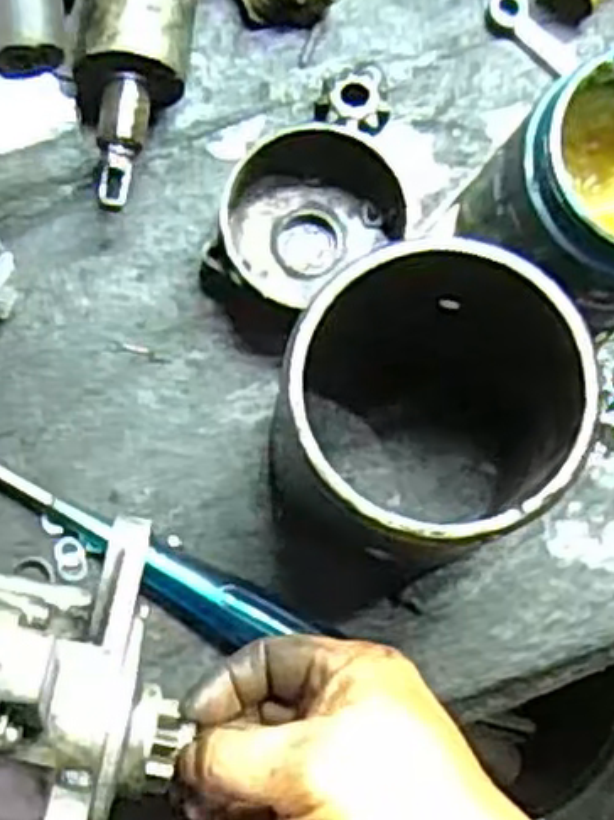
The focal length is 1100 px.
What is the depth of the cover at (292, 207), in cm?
49.3
